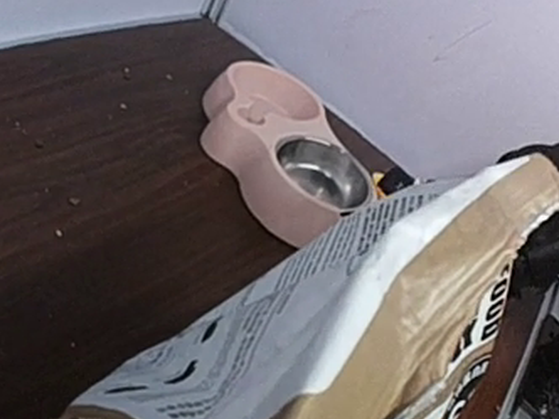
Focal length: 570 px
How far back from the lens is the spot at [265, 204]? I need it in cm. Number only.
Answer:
58.6
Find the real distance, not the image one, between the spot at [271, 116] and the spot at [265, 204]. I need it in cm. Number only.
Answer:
12.5
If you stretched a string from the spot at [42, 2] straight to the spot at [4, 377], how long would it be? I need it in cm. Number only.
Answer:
51.3
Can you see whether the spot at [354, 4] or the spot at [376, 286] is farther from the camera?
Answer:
spot at [354, 4]
